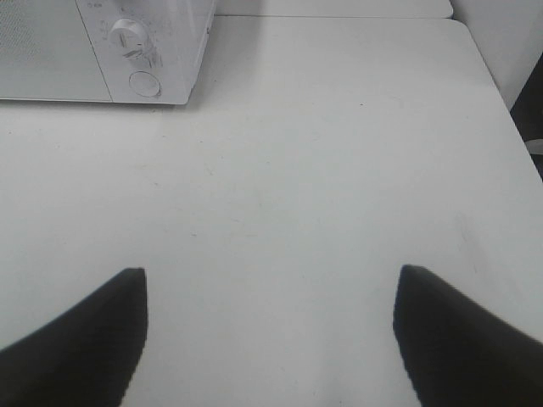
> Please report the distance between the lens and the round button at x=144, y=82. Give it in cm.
49.9
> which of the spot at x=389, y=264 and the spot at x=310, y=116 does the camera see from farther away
spot at x=310, y=116
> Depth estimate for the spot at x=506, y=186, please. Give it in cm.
45.6
